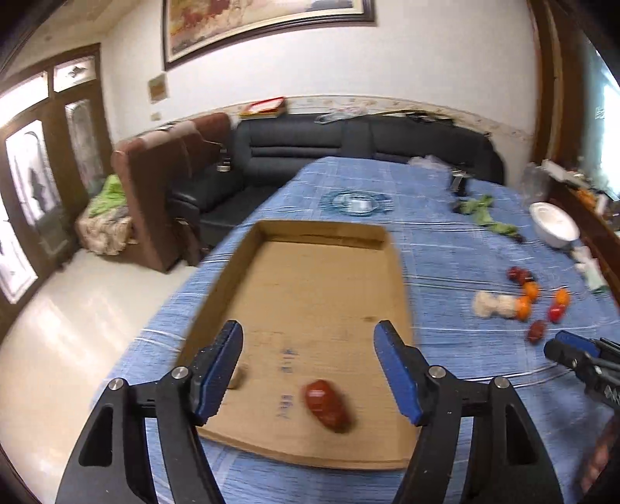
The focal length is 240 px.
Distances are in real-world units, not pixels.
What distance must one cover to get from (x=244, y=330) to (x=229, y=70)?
2023 millimetres

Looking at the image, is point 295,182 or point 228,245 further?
point 295,182

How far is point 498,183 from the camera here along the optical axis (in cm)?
105.5

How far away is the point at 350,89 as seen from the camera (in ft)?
4.199

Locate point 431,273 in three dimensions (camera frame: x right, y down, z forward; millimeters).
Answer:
(175, 18, 309)

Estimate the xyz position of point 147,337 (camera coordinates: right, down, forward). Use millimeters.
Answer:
(-194, 91, 229)

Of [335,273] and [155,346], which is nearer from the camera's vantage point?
[155,346]

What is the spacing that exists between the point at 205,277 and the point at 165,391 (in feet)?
0.886

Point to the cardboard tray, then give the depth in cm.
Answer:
[395,279], 27.6 cm

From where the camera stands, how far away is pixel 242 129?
145.4 centimetres

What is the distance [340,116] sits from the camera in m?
1.257

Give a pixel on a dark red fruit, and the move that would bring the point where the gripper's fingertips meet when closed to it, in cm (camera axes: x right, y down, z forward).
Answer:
(326, 404), offset (1.4, 7.5, 2.8)

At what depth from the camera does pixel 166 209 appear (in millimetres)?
1303

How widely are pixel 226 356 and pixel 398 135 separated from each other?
144.0cm

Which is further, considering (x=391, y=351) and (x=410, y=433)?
(x=410, y=433)

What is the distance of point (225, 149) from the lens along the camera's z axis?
1.539 m

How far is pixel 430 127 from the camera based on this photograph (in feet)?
3.688

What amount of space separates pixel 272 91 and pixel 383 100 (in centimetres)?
80.5

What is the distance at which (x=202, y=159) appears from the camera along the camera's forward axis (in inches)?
56.24
